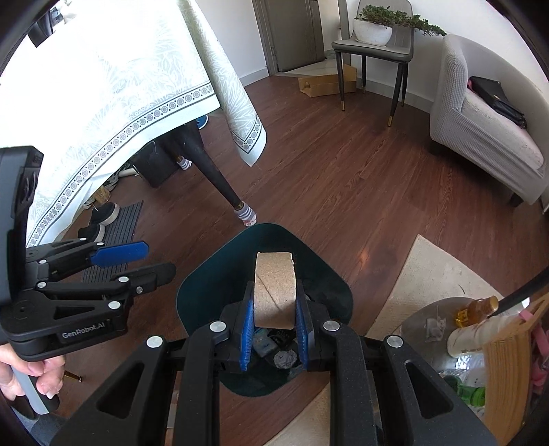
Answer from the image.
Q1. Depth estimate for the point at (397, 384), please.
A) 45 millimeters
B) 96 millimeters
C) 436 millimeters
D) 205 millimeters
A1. A

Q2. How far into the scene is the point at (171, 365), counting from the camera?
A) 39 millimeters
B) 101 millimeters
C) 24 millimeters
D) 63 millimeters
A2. D

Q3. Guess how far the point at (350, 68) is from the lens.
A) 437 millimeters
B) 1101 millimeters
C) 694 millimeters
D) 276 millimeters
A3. B

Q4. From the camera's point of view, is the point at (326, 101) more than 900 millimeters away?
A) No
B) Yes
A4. B

